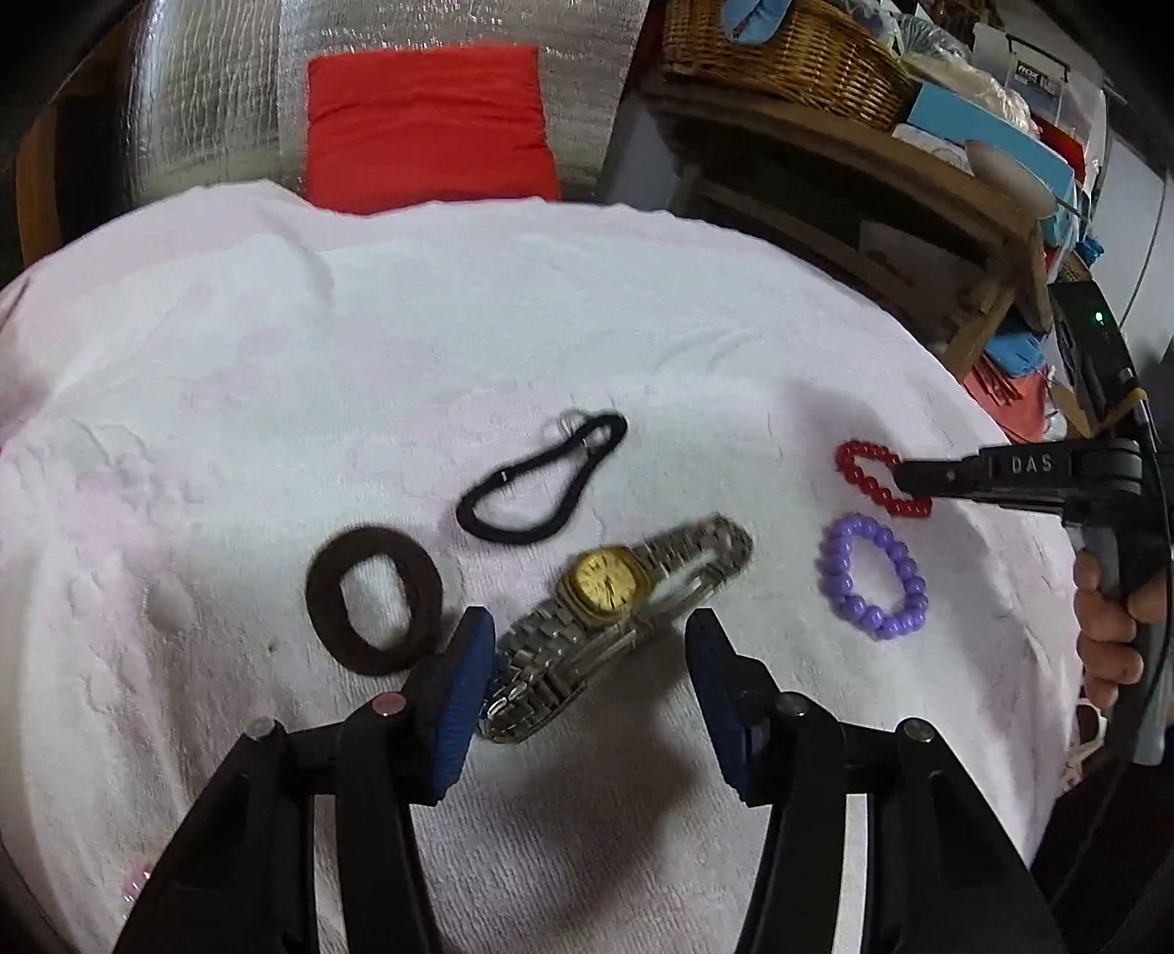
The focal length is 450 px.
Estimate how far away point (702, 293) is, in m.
0.309
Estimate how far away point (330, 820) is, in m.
0.081
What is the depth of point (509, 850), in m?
0.085
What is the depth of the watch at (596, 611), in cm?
13.2
